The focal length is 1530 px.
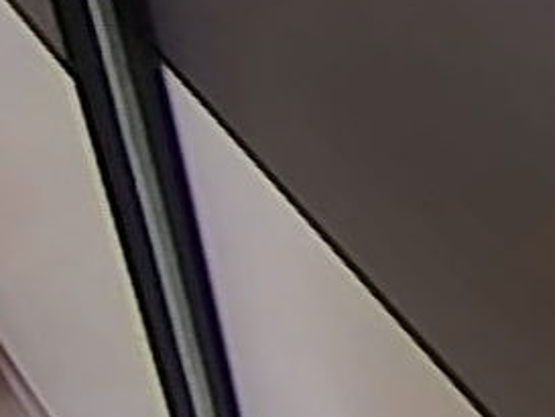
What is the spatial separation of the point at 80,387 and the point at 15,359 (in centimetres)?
6.8

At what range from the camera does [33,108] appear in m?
1.41

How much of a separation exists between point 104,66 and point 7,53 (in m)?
0.65

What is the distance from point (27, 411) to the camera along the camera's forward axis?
5.068ft

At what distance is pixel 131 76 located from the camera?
750 mm

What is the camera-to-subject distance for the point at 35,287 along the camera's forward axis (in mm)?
1505

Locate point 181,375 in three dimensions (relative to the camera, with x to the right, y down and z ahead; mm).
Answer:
(-57, 100, 944)

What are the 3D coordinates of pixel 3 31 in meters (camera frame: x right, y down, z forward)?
(-0.236, -0.154, 1.348)

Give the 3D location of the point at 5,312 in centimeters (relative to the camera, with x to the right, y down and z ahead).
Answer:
(-26.0, 9.9, 151.6)

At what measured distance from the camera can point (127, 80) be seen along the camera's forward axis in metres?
0.75

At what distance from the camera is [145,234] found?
853 millimetres

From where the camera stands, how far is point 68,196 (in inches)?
57.89

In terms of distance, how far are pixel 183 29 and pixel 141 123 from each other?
0.209 feet

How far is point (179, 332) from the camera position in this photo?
3.009ft

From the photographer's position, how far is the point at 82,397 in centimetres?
153.8
